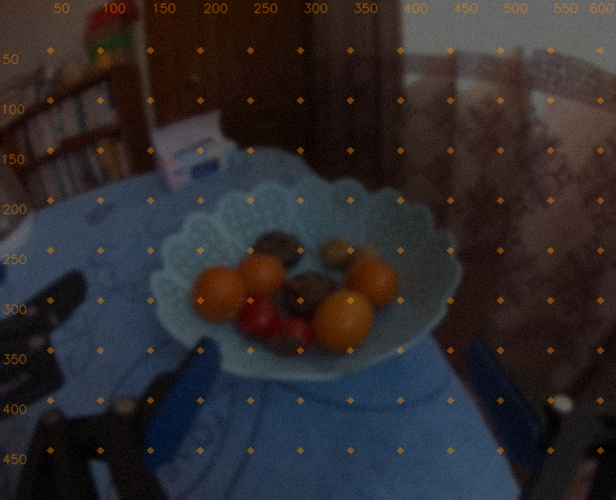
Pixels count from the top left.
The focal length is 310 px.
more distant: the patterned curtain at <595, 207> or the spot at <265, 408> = patterned curtain at <595, 207>
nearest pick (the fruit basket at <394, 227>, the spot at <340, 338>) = spot at <340, 338>
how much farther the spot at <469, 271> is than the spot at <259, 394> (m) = 0.462
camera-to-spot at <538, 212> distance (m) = 0.298
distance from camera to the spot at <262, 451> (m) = 0.140
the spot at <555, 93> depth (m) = 0.221
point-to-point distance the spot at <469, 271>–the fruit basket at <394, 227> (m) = 0.480
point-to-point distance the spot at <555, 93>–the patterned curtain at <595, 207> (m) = 0.174
